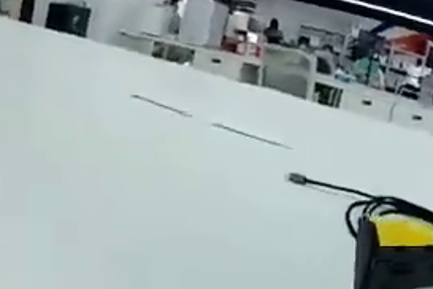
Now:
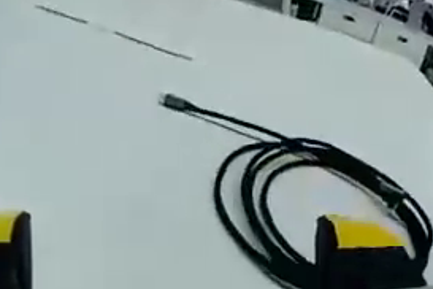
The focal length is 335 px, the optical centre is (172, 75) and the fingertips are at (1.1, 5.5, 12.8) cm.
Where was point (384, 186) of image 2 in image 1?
out of view
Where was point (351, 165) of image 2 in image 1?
[415, 210]
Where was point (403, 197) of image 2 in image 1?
out of view
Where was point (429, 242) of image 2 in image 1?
out of view
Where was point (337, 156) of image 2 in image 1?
[405, 205]
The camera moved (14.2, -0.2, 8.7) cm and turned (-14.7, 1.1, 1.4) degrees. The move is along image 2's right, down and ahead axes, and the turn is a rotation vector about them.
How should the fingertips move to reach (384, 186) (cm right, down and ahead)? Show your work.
In image 1: out of view, so can't triangulate
Estimated depth: about 22.1 cm
Right of the camera: about 17.2 cm
Down from the camera: about 9.0 cm
From the fingertips = (right, down, depth) - fingertips = (17.2, 9.0, 22.1) - (1.1, 5.5, 12.8) = (16.1, 3.5, 9.3) cm
If I closed now, would that point be between the fingertips? no
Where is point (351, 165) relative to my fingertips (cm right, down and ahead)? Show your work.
In image 1: (415, 210)
Lens distortion: too large to triangulate
Estimated depth: about 24.8 cm
Right of the camera: about 15.2 cm
Down from the camera: about 7.7 cm
From the fingertips = (right, down, depth) - fingertips = (15.2, 7.7, 24.8) - (1.1, 5.5, 12.8) = (14.1, 2.2, 12.0) cm
If I closed now, would that point be between the fingertips? no
